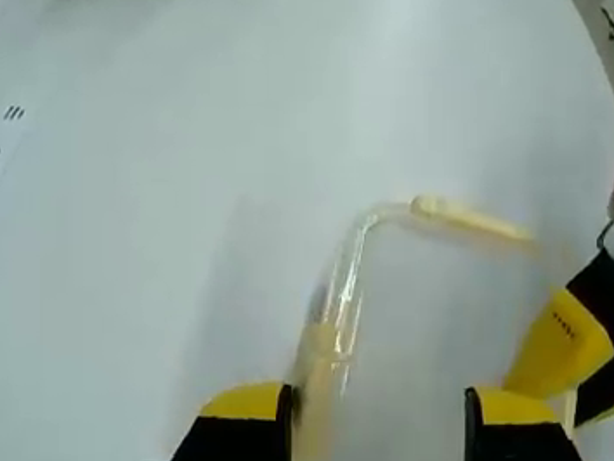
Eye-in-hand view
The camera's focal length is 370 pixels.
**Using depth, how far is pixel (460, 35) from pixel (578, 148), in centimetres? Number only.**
16.4

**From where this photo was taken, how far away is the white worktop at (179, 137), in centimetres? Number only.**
23.2

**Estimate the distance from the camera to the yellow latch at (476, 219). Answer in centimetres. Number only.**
22.5

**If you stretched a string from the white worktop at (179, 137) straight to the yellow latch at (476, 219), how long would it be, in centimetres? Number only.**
20.7

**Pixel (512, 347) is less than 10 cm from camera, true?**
nope

